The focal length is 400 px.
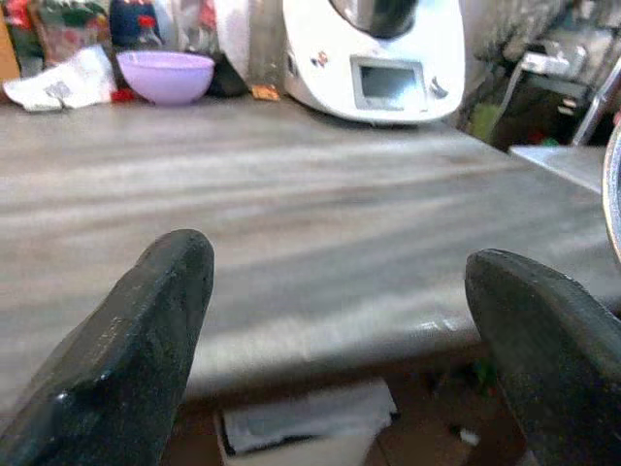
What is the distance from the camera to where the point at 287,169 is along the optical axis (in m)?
0.423

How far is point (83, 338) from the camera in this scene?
0.200 feet

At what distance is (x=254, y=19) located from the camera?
2.252 feet

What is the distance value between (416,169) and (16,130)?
1.516 feet

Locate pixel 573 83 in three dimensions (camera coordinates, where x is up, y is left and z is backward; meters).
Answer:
(0.272, -0.474, -0.714)

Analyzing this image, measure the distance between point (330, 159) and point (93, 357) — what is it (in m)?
0.418

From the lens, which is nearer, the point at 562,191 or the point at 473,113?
the point at 562,191

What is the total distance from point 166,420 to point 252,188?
31.3 centimetres

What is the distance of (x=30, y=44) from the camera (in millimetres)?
542

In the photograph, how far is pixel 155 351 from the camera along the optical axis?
0.067 metres

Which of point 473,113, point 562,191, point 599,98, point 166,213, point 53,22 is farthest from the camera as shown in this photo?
point 473,113

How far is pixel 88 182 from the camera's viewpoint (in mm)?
357

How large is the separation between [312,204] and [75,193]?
20.4 cm

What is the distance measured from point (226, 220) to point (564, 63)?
72.2cm

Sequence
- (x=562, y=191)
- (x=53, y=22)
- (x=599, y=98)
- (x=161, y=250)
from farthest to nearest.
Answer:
(x=599, y=98), (x=53, y=22), (x=562, y=191), (x=161, y=250)

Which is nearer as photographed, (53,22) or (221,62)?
(53,22)

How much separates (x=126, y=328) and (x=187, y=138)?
0.455 metres

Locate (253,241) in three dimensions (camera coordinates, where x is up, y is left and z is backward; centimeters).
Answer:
(-0.6, 4.4, -29.7)

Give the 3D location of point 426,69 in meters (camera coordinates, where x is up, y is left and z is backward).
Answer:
(0.249, -0.173, -0.601)

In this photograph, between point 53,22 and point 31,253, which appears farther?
point 53,22

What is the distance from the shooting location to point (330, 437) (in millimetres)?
701

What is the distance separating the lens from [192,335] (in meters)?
0.087

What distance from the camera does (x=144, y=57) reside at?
23.83 inches
